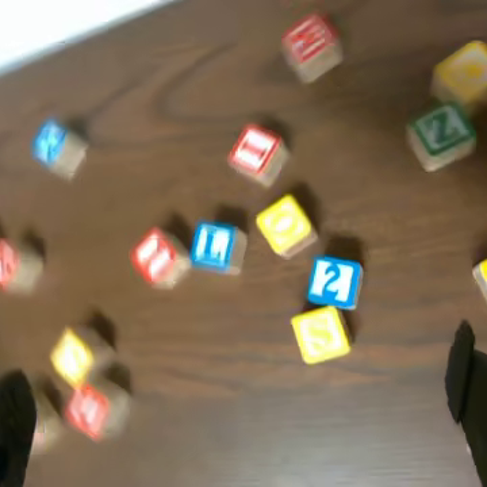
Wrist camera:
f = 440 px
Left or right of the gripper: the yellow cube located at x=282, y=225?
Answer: Right.
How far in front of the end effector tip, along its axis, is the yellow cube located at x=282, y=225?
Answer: 207 mm.
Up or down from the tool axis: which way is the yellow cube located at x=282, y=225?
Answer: Down.
